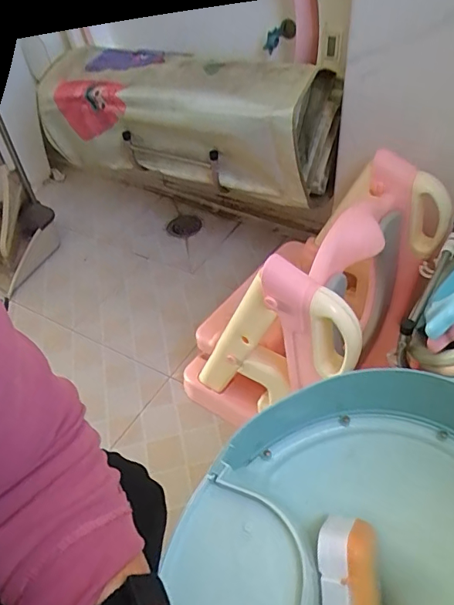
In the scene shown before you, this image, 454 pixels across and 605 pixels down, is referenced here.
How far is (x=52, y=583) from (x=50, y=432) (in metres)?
0.091

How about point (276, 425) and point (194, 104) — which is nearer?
point (276, 425)

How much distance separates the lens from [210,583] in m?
0.462

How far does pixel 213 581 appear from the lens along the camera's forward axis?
1.519ft

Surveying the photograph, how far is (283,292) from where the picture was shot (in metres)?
0.615

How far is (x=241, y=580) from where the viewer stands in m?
0.459

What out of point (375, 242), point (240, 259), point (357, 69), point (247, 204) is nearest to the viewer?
point (375, 242)

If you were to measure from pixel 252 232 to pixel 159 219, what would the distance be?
0.996ft

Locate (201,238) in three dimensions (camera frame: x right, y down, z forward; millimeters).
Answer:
(-71, -182, 1377)

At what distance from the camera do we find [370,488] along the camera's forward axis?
1.972 feet

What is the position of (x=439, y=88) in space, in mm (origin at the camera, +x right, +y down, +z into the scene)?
(272, -274, 623)

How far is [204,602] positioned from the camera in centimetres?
45.3

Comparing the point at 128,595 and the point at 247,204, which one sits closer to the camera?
the point at 128,595

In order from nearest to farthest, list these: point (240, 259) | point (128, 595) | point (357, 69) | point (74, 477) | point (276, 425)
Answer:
point (128, 595) → point (74, 477) → point (276, 425) → point (357, 69) → point (240, 259)

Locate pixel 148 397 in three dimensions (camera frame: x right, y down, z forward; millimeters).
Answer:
(-166, 202, 1029)

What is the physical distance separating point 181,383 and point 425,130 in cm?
65.8

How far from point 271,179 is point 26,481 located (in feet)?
2.337

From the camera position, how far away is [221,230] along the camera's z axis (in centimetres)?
141.4

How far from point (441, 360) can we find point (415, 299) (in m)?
0.295

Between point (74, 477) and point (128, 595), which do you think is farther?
point (74, 477)

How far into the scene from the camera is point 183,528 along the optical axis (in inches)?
19.56

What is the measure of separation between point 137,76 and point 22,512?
0.915 metres

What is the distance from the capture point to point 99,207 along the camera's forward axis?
155.9 centimetres
